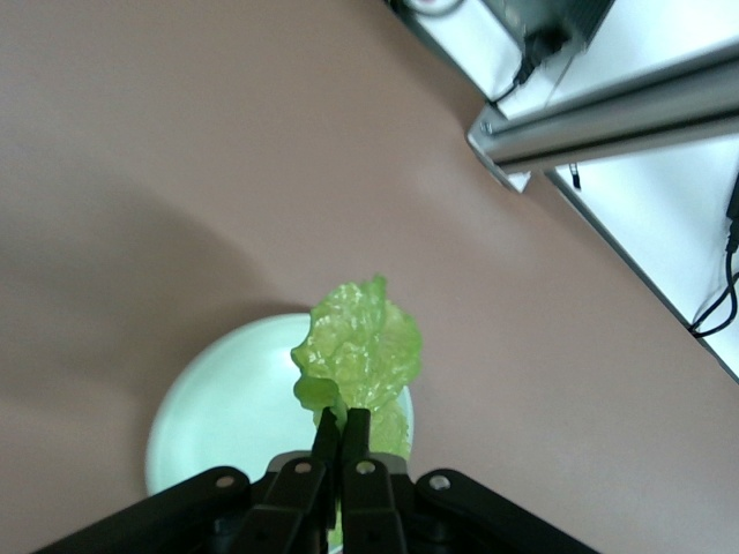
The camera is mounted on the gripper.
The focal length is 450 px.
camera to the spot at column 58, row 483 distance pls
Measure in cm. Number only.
28.5
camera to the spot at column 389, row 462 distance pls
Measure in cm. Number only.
13.2
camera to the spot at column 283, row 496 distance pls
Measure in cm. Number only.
10.3
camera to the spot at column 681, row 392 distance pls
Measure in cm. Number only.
58.1
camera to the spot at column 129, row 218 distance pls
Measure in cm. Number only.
29.1
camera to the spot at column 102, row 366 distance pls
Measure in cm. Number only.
29.1
